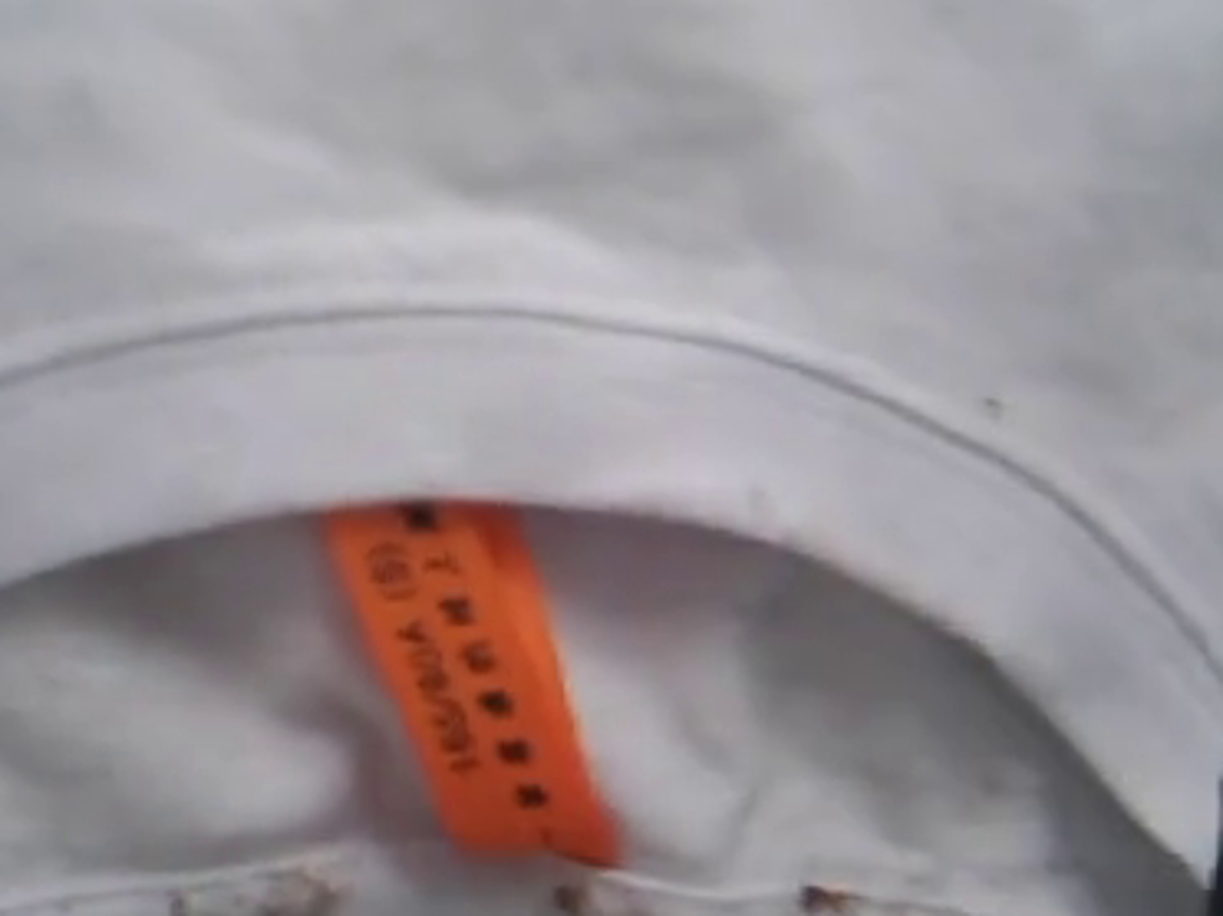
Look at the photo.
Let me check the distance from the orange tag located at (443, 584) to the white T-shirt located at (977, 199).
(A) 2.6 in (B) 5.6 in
A
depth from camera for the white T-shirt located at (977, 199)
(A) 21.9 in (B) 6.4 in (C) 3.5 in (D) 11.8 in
B
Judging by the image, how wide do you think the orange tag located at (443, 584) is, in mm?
15 mm
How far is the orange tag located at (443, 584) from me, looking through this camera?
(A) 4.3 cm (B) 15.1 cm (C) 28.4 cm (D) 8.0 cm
B
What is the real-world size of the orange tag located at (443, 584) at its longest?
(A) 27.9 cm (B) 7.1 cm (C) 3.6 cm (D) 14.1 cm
C
